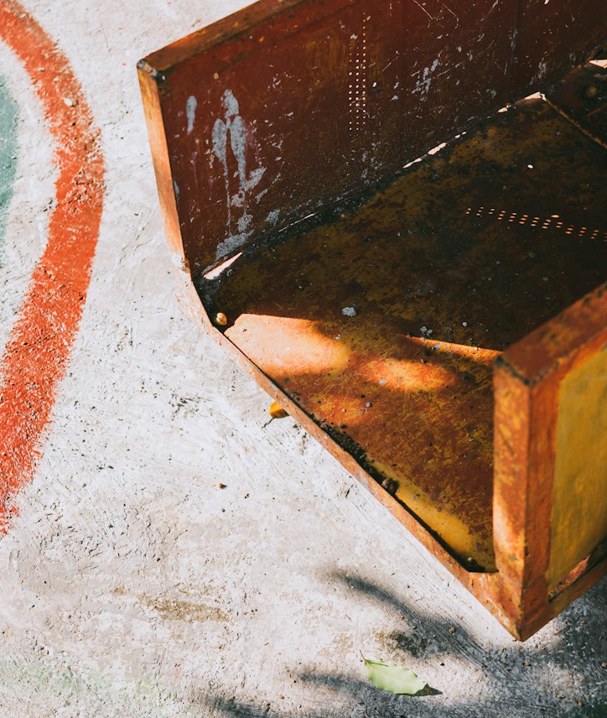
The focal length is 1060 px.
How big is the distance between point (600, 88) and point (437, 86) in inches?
29.5

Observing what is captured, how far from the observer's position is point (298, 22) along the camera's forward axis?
3220 millimetres

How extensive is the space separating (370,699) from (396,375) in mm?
987

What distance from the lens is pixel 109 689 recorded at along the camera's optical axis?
3.35 meters

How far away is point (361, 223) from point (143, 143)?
1.76 metres

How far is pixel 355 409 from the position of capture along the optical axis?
3244 mm

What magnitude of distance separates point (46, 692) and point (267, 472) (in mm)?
1045

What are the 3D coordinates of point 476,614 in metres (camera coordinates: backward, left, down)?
(-3.44, -0.56, 0.82)

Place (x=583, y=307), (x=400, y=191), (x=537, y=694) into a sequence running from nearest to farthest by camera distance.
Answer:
(x=583, y=307), (x=537, y=694), (x=400, y=191)

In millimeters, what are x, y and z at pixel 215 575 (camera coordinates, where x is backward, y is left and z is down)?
(-3589, 296, 725)

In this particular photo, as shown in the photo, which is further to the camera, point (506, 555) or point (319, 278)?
point (319, 278)

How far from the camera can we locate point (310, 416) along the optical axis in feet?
10.6

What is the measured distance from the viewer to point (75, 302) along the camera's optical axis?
4.49m

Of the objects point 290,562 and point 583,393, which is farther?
point 290,562

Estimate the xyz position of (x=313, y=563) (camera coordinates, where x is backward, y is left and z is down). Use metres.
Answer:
(-3.60, -0.03, 0.69)

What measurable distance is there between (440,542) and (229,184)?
1.36 m

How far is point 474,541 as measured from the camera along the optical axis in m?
2.91

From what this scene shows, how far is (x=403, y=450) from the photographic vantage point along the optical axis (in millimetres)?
3142

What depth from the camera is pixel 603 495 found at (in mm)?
2681

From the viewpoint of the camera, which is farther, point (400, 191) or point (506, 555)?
point (400, 191)

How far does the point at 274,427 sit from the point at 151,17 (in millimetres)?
2889

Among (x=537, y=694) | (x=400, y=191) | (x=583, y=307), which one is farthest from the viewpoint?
(x=400, y=191)

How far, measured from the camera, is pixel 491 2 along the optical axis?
3763 millimetres
